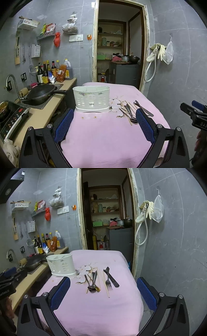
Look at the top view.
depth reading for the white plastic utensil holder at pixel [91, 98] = 374 millimetres
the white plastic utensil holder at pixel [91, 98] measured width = 177 millimetres
